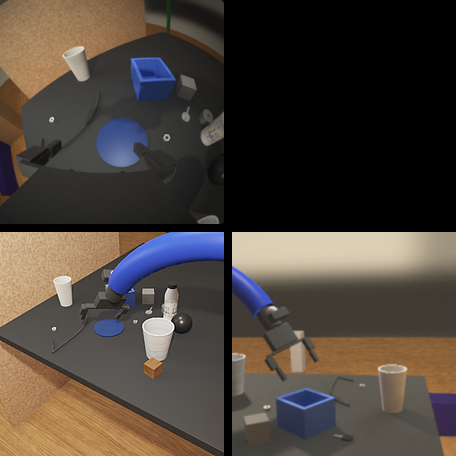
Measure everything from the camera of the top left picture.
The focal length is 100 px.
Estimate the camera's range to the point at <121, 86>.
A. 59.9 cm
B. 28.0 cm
B. 28.0 cm
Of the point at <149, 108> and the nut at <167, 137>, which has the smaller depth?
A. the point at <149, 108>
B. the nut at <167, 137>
B. the nut at <167, 137>
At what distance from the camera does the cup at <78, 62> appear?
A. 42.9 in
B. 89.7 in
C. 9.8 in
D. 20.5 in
C. 9.8 in
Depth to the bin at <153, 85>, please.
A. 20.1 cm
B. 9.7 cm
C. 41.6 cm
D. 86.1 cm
A. 20.1 cm
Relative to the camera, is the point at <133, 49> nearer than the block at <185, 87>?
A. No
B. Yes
A. No
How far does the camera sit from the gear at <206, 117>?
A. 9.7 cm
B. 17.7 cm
B. 17.7 cm
